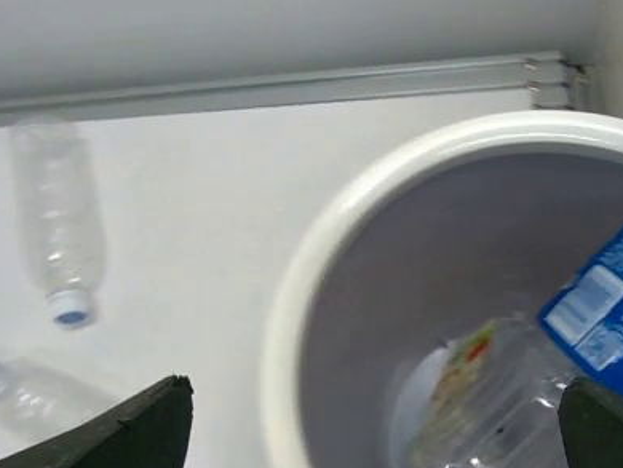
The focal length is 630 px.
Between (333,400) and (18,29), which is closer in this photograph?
(333,400)

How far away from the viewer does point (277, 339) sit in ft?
0.92

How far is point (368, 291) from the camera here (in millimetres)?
348

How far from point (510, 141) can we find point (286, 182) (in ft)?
1.16

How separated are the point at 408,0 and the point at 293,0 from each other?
0.11m

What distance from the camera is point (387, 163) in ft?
1.02

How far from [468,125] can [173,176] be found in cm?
41.6

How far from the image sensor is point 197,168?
26.03 inches

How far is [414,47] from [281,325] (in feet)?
1.55

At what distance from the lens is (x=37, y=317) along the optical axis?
2.059 ft

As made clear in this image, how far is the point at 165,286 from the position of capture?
0.61m

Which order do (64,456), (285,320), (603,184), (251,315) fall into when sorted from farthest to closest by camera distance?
(251,315) > (603,184) > (285,320) > (64,456)

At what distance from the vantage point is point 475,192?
0.33 metres

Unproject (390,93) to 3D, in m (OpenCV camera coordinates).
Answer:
(0.083, -0.144, 0.660)

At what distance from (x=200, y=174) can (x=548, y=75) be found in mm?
368

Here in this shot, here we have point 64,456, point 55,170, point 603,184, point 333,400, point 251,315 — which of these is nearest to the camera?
point 64,456

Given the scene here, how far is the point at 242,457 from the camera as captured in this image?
52.9 cm

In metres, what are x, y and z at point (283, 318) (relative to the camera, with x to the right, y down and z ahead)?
(-0.012, 0.039, 0.285)

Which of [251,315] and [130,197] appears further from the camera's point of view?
[130,197]

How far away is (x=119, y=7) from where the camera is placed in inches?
26.21

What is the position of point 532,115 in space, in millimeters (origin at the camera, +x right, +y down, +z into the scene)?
(107, -57, 301)

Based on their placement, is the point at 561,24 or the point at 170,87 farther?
the point at 170,87

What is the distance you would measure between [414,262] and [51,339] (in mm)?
405
